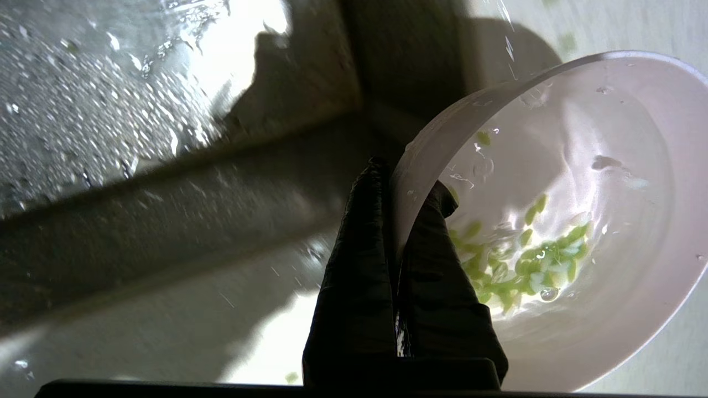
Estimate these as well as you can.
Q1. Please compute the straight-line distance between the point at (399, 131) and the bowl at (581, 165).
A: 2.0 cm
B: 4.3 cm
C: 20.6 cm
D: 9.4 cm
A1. D

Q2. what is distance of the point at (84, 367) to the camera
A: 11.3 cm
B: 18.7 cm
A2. B

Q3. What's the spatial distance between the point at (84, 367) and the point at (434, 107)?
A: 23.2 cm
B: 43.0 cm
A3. A

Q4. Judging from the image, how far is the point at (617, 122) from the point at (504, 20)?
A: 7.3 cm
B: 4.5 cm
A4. A

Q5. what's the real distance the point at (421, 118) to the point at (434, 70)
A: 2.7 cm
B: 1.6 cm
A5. A

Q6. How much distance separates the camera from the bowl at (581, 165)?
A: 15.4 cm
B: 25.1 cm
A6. A

